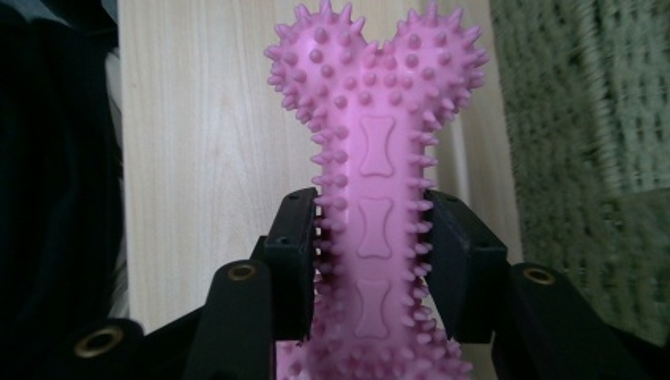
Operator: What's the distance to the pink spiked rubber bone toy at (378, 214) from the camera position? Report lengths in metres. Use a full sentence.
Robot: The pink spiked rubber bone toy at (378, 214) has a depth from the camera of 0.077 m.
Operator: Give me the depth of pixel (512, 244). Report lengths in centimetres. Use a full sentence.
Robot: In this image, the depth of pixel (512, 244) is roughly 19.7 cm.
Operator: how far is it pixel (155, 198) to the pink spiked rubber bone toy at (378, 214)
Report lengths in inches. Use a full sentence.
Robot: A straight line from pixel (155, 198) to the pink spiked rubber bone toy at (378, 214) would be 7.3 in long.
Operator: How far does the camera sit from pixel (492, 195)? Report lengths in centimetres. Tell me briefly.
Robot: Looking through the camera, pixel (492, 195) is about 20.2 cm away.
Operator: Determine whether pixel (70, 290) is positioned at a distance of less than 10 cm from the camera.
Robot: no
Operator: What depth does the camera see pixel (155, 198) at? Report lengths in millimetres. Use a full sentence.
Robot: In this image, the depth of pixel (155, 198) is roughly 215 mm.
